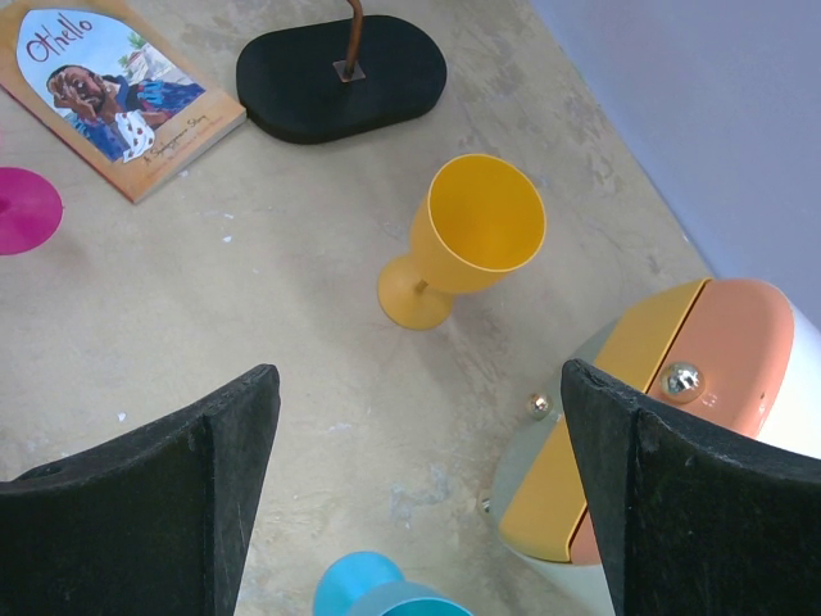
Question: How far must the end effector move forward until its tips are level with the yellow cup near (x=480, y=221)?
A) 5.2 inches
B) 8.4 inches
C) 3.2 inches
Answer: B) 8.4 inches

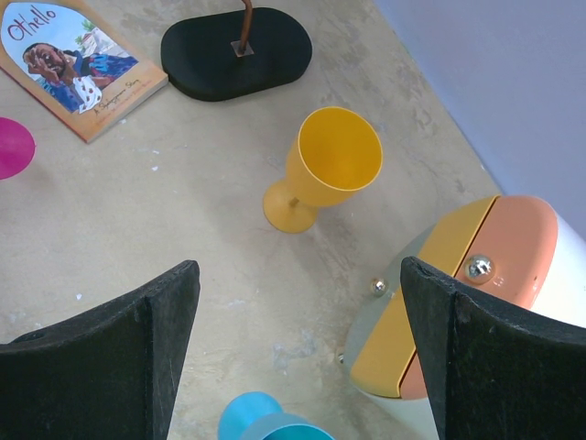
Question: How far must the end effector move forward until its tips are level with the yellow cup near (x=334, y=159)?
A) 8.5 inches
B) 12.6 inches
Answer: A) 8.5 inches

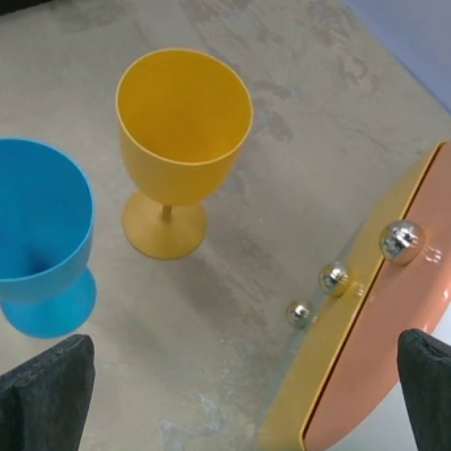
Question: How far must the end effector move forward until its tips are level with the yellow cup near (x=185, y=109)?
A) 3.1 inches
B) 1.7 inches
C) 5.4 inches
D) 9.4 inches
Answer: D) 9.4 inches

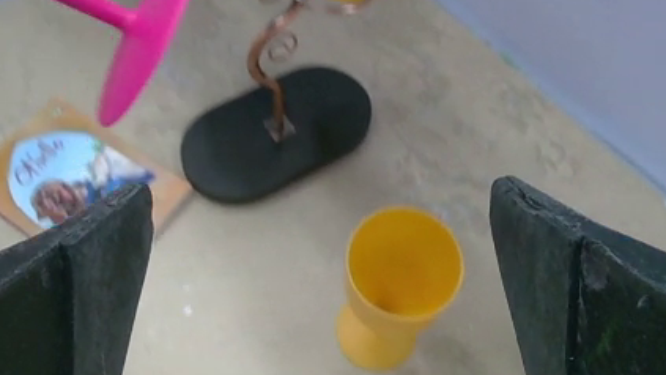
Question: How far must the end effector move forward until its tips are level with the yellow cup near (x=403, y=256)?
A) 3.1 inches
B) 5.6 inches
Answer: B) 5.6 inches

